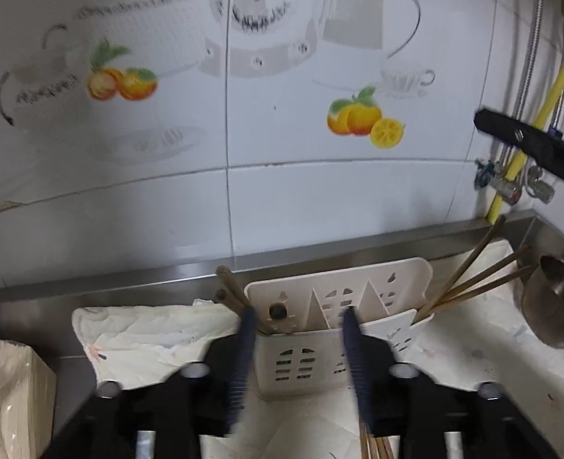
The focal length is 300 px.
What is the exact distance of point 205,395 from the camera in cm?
7.3

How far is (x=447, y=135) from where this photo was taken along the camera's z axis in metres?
0.327

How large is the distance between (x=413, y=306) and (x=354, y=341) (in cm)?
25.8

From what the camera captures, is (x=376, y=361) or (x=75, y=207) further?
(x=75, y=207)

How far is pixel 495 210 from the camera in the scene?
0.428 m

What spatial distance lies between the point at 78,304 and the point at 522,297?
0.700 metres

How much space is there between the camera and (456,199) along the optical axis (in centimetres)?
40.1

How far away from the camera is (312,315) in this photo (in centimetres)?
29.8

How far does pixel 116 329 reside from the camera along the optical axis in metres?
0.286

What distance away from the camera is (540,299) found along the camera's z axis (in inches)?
13.52

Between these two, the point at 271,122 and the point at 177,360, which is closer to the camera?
the point at 271,122

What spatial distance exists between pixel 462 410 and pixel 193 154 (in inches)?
10.67

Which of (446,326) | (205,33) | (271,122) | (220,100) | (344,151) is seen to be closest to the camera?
(205,33)

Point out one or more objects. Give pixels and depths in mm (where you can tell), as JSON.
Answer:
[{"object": "pale quilted cloth", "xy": [153, 343], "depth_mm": 311}, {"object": "small stainless steel cup", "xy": [553, 304]}]

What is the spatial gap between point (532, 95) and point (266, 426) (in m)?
0.615

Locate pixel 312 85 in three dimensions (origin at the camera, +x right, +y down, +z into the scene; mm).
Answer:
(28, -136, 254)

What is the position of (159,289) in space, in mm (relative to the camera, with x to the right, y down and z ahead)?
(-135, 65, 300)

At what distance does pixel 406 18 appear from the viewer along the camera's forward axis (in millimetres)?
228
